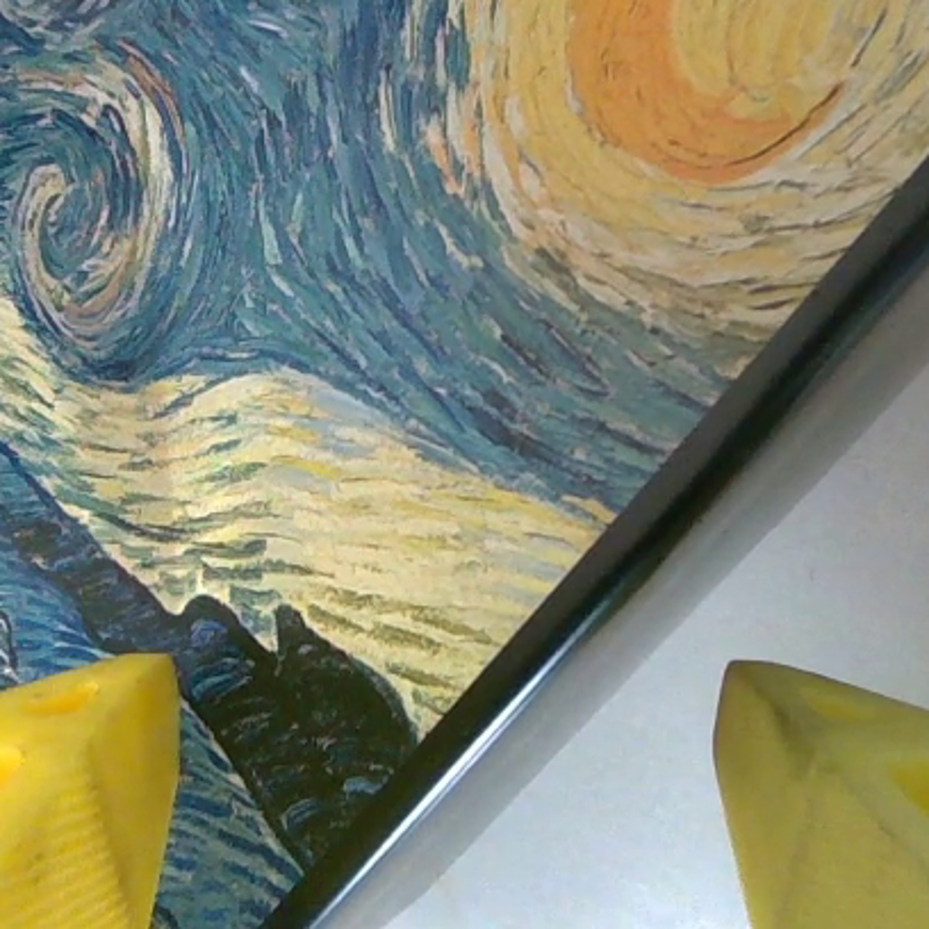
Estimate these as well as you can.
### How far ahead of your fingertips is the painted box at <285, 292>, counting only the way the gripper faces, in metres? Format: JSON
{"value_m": 0.015}

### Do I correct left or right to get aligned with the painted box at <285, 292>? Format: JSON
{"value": "left"}

